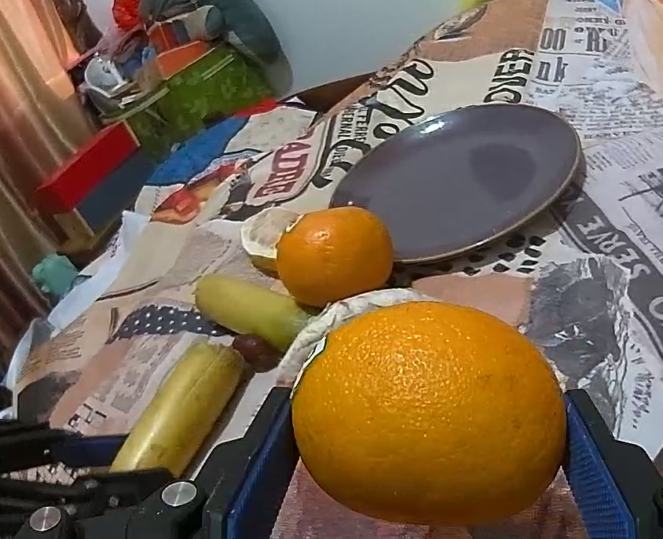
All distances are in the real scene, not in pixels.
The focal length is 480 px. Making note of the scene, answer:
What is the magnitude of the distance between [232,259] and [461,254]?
20.8cm

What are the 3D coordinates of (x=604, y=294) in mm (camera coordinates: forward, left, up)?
(218, -137, -12)

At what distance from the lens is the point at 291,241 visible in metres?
0.266

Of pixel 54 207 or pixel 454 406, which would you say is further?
pixel 54 207

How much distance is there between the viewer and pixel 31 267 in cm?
166.0

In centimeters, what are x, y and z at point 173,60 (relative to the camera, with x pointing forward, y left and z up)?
(155.9, 58.6, 72.8)

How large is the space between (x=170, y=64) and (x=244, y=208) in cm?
137.5

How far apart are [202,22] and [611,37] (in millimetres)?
1517

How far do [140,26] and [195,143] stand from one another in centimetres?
99.8

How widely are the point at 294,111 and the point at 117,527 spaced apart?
1.146 m

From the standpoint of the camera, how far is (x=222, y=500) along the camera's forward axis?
77 mm

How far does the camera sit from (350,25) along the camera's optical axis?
1587 mm

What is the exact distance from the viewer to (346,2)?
5.022ft

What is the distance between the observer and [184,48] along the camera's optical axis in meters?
1.592

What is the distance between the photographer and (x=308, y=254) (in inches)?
10.14

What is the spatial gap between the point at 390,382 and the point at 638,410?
0.143 m

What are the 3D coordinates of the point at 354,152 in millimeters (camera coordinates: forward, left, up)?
(485, -21, 119)

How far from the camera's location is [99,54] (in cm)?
179.1

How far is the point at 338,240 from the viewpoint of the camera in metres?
0.256

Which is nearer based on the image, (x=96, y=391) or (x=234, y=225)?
(x=96, y=391)

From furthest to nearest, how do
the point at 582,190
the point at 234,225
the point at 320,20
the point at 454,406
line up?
the point at 320,20 > the point at 234,225 > the point at 582,190 > the point at 454,406

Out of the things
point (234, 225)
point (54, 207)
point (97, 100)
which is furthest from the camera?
point (97, 100)
